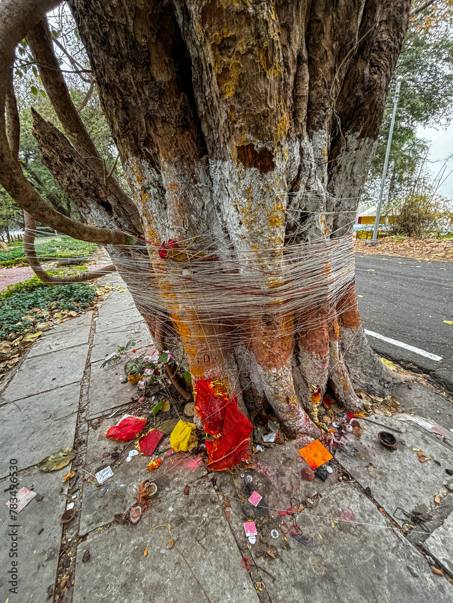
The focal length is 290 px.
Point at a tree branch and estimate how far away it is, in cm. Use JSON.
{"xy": [72, 114], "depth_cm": 147.6}
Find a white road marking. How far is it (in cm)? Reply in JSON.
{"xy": [404, 345], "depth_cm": 265.9}
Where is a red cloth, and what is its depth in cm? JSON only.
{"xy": [223, 425], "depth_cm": 156.9}
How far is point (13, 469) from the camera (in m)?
1.676
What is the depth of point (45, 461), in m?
1.698
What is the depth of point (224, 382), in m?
1.641
